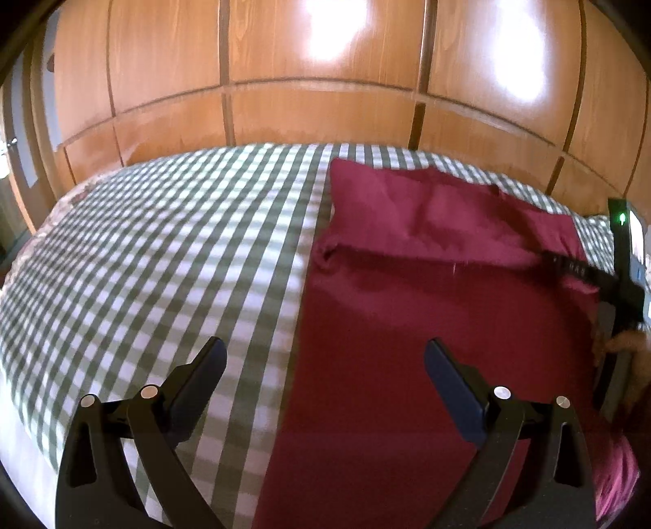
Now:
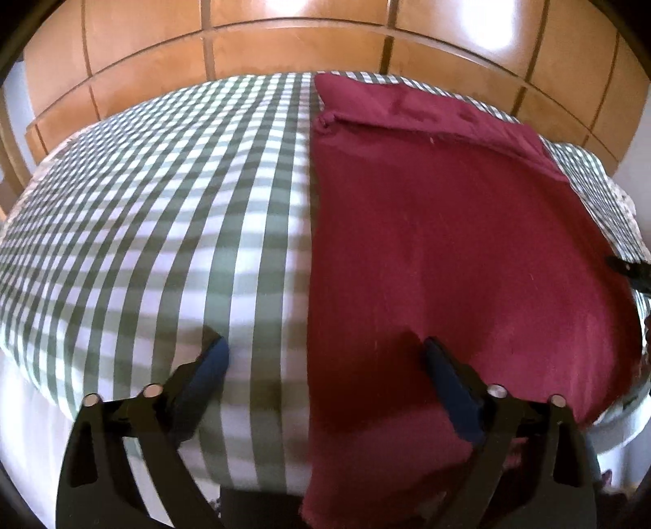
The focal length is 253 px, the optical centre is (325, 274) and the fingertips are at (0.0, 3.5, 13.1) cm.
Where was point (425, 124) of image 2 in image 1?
[448, 253]
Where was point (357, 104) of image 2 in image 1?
[371, 218]
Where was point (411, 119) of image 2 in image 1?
[433, 245]
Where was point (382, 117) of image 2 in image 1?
[397, 243]
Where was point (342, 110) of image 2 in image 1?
[350, 232]
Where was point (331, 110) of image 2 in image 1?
[336, 232]
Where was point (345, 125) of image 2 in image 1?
[349, 253]
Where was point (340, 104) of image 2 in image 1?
[350, 219]
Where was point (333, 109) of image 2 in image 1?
[338, 230]
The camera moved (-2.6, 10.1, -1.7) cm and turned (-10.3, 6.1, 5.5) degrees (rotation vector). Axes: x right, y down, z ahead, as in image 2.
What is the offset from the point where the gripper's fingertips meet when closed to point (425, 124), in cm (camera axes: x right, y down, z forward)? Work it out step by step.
In image 1: (448, 253)
Lens distortion: too large to triangulate
Depth by eye ≈ 23.6 cm
Right of the camera ≈ 11.4 cm
Down from the camera ≈ -17.1 cm
Offset = (right, down, depth) - fingertips = (11.4, -17.1, 23.6) - (0.0, 3.5, 13.1) = (11.4, -20.6, 10.5) cm
Would the fingertips close on that exact spot? no
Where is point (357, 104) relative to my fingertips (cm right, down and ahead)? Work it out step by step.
In image 1: (371, 218)
Lens distortion: too large to triangulate
Depth by eye ≈ 24.9 cm
Right of the camera ≈ 3.8 cm
Down from the camera ≈ -20.1 cm
Offset = (right, down, depth) - fingertips = (3.8, -20.1, 24.9) - (0.0, 3.5, 13.1) = (3.8, -23.6, 11.8) cm
Would the fingertips close on that exact spot? no
